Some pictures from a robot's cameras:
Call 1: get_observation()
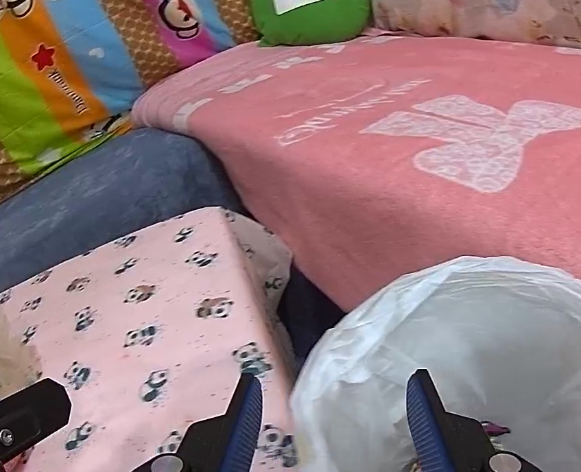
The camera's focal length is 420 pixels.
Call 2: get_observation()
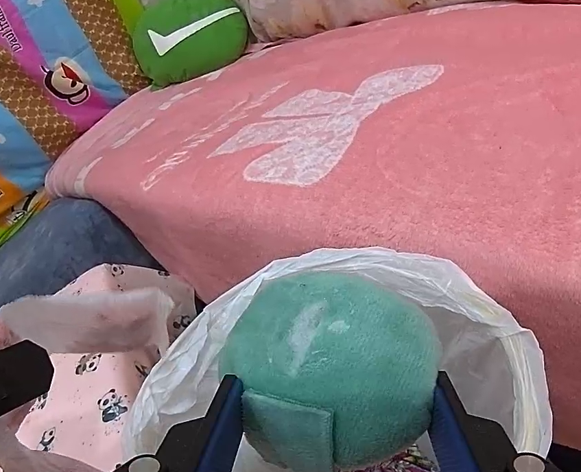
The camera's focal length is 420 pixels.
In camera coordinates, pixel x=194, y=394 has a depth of 271 mm.
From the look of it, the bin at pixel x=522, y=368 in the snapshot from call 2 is 181 mm from the camera.
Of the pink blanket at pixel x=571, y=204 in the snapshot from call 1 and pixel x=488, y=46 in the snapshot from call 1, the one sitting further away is pixel x=488, y=46 in the snapshot from call 1.
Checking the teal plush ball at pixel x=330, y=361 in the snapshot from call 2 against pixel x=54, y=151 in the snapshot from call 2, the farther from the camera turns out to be pixel x=54, y=151 in the snapshot from call 2.
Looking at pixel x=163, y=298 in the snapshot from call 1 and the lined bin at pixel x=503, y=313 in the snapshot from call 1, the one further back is pixel x=163, y=298 in the snapshot from call 1.
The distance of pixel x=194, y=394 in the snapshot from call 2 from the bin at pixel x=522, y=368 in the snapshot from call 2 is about 207 mm.
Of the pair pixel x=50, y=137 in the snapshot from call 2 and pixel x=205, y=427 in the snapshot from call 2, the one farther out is pixel x=50, y=137 in the snapshot from call 2.
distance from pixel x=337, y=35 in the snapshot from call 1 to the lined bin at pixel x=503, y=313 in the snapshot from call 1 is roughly 1049 mm
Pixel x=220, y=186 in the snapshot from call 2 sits 431 mm from the camera.
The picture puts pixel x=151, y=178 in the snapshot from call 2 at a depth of 566 mm.
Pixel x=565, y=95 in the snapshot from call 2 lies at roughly 321 mm from the camera.
